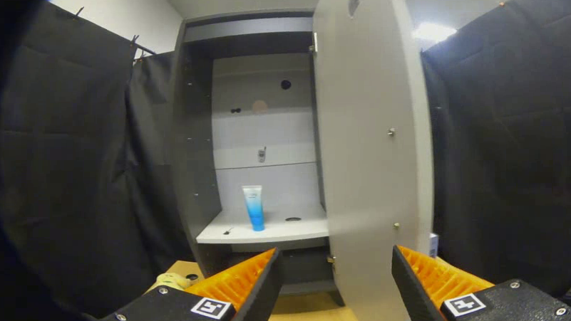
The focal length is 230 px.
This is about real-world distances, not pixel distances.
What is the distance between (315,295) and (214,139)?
67.7 cm

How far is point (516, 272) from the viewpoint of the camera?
0.54 meters

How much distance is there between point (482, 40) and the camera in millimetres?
724

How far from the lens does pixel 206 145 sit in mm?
723

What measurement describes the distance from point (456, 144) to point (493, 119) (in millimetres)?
331

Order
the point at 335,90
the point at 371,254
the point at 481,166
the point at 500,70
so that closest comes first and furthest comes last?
the point at 371,254 < the point at 335,90 < the point at 500,70 < the point at 481,166

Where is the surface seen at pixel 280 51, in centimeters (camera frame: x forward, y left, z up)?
(73.2, 3.7, 42.9)

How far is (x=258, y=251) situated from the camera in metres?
0.79

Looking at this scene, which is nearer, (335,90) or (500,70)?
(335,90)

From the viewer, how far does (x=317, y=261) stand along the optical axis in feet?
2.21

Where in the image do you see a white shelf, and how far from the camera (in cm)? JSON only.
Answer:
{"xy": [269, 234], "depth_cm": 54.9}

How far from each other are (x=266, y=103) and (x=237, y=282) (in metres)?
0.74

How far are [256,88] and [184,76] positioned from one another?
298 mm

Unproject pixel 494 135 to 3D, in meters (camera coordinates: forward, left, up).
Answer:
(0.780, -0.980, 0.132)

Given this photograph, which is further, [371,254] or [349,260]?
[349,260]

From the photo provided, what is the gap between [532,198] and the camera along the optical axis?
530 millimetres

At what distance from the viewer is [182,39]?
50.8cm

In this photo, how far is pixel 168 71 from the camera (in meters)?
1.25
